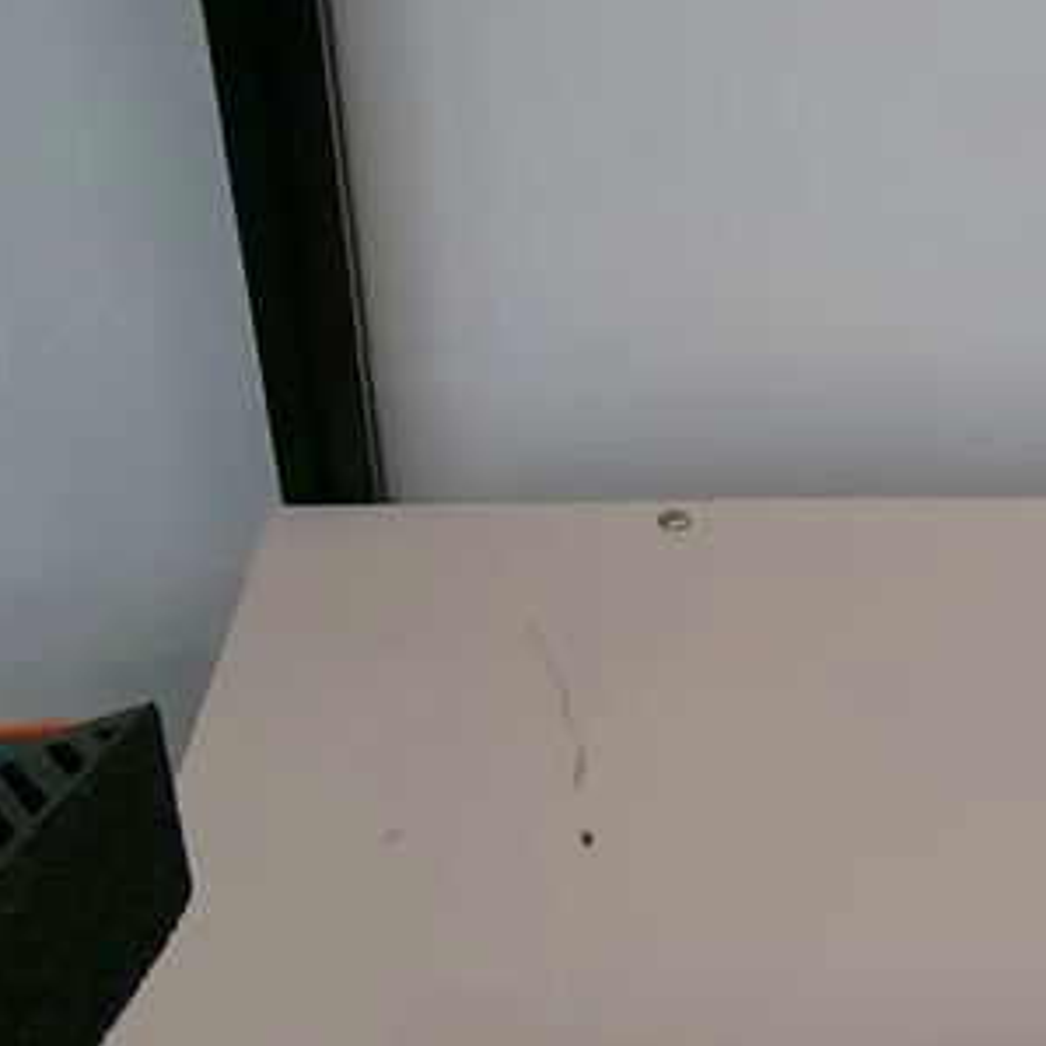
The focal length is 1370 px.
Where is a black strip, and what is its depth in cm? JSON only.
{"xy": [306, 253], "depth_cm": 52.8}
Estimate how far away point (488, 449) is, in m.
0.624
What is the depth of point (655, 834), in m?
0.417
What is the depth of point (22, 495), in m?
0.615
